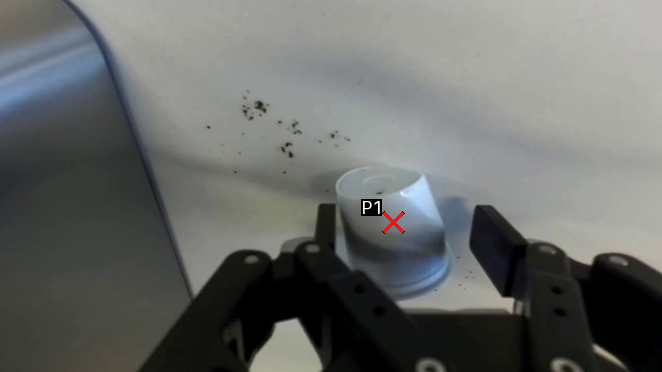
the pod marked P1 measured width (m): 0.042
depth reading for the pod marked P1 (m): 0.150
